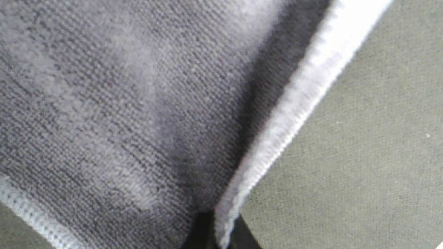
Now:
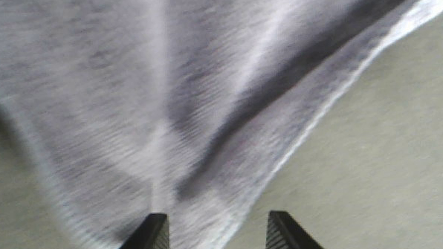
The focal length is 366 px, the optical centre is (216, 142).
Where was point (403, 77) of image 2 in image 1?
[353, 55]
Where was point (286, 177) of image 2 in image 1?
[273, 162]
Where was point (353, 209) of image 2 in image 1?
[347, 182]
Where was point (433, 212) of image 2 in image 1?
[430, 173]
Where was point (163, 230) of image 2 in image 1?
on the gripper
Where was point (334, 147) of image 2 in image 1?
[310, 128]
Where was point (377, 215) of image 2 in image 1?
[373, 184]
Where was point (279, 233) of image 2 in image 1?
on the gripper
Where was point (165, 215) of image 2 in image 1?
on the gripper
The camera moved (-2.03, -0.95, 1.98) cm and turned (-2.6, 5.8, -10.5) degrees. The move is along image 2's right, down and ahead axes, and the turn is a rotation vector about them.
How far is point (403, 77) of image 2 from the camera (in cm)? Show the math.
Match in image 1: (353, 55)
Lens distortion: small
Without the rotation = (353, 55) rotated by (2.6, -5.8, 10.5) degrees = (328, 63)
Shift in x = 328 − 403 = -75 px
Pixels from centre = 328 − 216 = 112 px
Depth = (focal length × move right − pixels from centre × move ahead) / shift = (366 × (-2.03) − 112 × 1.98) / (-75) = (-742.98 − 221.76) / (-75) = -964.74 / (-75) = 12.9 cm
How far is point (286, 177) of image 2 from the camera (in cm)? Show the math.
Match in image 1: (273, 162)
Lens distortion: small
Without the rotation = (273, 162) rotated by (2.6, -5.8, 10.5) degrees = (233, 152)
Shift in x = 233 − 286 = -53 px
Pixels from centre = 233 − 216 = 17 px
Depth = (focal length × move right − pixels from centre × move ahead) / shift = (366 × (-2.03) − 17 × 1.98) / (-53) = (-742.98 − 33.66) / (-53) = -776.64 / (-53) = 14.7 cm
